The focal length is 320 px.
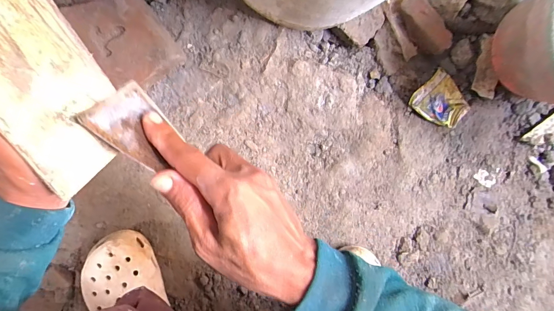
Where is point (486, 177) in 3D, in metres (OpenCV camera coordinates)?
(0.364, 0.038, 0.550)

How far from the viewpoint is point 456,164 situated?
0.543 metres

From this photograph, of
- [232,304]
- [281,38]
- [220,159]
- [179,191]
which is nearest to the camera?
[179,191]

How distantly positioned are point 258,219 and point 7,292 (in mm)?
187

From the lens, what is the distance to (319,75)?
18.97 inches

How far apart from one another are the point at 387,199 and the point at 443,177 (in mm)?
108

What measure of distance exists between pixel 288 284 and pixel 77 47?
0.222m

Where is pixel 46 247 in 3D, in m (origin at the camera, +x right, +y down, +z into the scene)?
(-0.178, 0.071, 0.244)

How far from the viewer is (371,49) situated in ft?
1.646

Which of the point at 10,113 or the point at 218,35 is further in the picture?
the point at 218,35

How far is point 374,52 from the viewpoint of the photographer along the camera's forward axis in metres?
0.503

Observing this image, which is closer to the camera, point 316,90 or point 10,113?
point 10,113

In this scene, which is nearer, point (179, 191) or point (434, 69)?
point (179, 191)

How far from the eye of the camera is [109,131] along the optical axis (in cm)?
22.4

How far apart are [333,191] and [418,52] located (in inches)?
10.38

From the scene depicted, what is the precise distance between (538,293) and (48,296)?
82.2 cm

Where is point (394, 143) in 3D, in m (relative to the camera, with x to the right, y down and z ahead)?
(0.193, -0.019, 0.517)

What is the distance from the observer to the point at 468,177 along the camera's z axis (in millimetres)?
545

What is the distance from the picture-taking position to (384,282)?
0.248m

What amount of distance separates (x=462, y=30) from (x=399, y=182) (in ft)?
0.874

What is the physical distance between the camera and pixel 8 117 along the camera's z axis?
0.183m

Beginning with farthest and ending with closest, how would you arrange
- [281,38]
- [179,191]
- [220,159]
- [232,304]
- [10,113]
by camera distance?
[232,304] → [281,38] → [220,159] → [179,191] → [10,113]

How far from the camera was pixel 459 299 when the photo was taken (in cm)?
55.3
